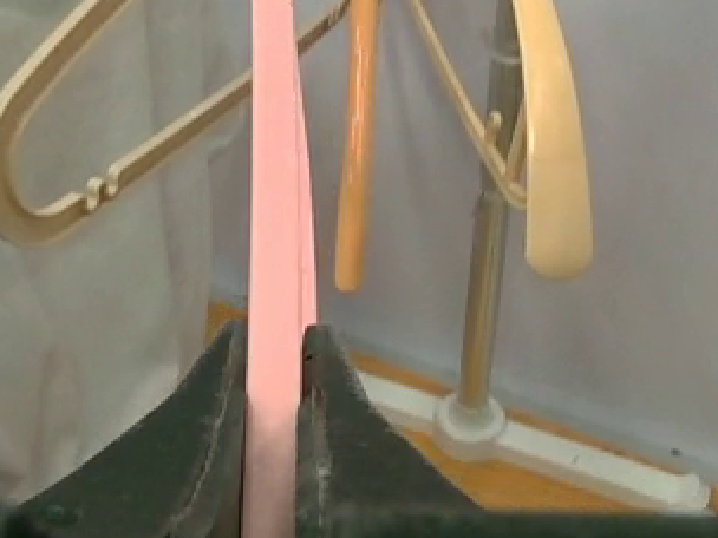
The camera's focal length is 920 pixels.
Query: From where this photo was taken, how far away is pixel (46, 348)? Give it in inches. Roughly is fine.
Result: About 20 in
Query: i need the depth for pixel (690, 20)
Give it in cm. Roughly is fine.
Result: About 62 cm
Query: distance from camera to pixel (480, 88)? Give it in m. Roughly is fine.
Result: About 0.72 m
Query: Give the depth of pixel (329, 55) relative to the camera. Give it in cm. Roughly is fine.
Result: About 76 cm
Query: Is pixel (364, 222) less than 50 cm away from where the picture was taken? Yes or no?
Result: Yes
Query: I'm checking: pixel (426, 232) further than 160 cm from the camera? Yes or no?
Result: No
